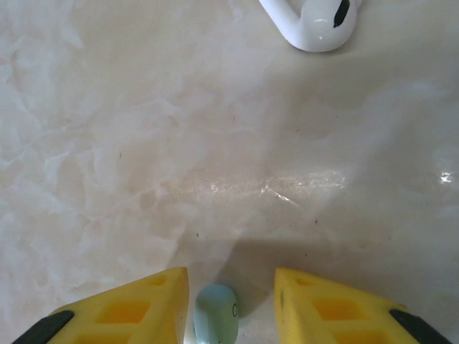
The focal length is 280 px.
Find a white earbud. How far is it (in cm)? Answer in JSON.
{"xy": [324, 26], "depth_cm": 7.0}
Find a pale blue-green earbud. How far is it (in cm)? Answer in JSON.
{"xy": [216, 304], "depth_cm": 9.2}
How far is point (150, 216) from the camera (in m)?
0.12
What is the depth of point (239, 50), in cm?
9.5
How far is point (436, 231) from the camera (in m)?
0.07
